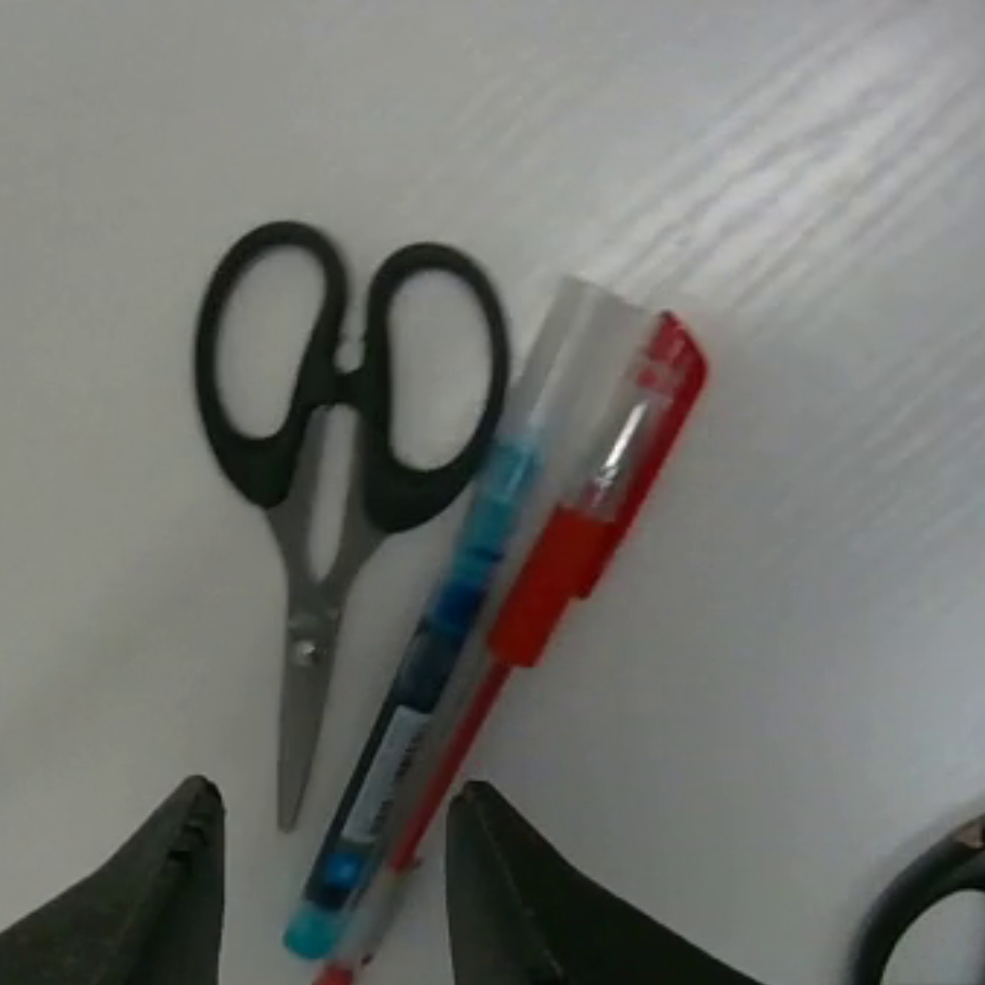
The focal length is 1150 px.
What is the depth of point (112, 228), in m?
0.220
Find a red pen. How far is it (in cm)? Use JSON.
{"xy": [662, 386], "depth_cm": 19.7}
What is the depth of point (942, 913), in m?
0.206
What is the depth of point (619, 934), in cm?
9.2
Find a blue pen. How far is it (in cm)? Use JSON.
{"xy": [558, 359], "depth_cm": 20.3}
